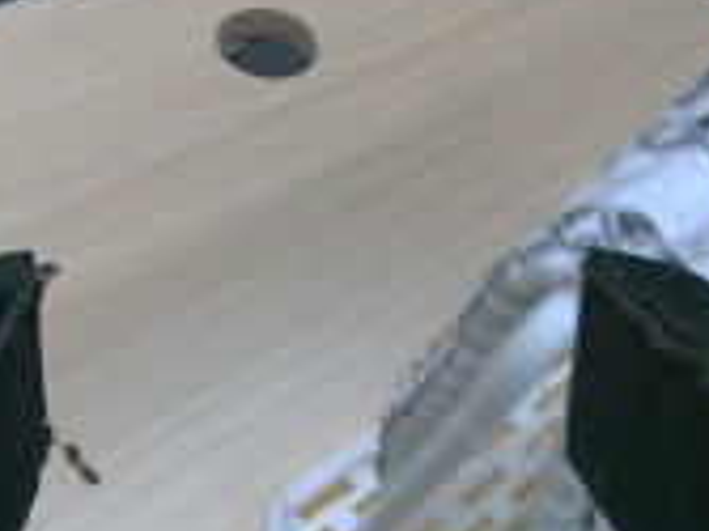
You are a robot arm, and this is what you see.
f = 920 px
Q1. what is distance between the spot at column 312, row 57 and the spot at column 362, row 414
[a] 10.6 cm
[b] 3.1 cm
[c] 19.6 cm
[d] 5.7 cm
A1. [c]

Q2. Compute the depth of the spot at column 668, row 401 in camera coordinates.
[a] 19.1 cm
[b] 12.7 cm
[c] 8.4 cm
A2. [c]

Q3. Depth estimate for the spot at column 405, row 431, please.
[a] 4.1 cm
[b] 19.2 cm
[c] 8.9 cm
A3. [b]

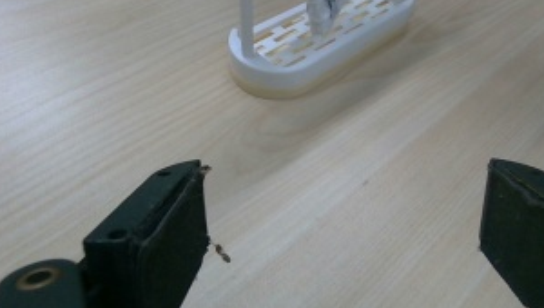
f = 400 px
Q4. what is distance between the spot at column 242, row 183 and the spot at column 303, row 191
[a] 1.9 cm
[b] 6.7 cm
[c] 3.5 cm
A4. [c]

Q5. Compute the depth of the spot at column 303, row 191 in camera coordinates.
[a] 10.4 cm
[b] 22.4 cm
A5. [b]

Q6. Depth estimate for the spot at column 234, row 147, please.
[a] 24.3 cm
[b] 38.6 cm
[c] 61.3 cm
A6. [a]

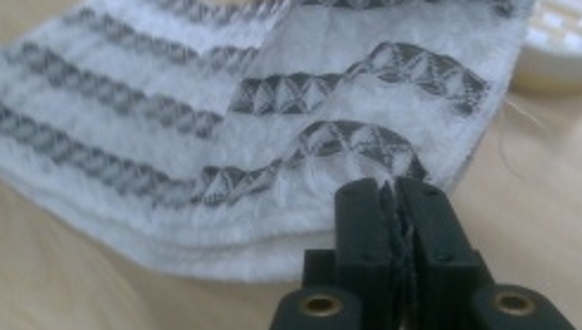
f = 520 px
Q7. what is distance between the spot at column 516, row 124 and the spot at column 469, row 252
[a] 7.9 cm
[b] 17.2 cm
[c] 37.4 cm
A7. [b]

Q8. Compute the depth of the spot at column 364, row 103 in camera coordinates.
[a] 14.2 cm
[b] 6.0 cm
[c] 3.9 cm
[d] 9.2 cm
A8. [a]

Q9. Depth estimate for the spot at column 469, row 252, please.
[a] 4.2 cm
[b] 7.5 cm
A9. [b]

